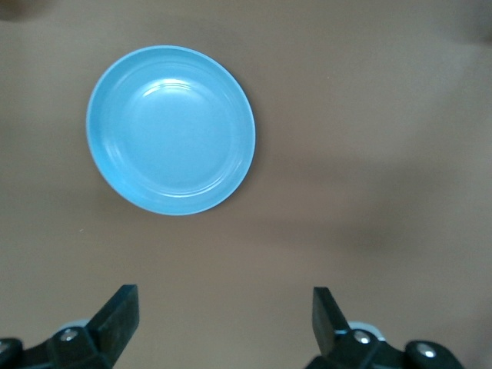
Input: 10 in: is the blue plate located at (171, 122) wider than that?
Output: no
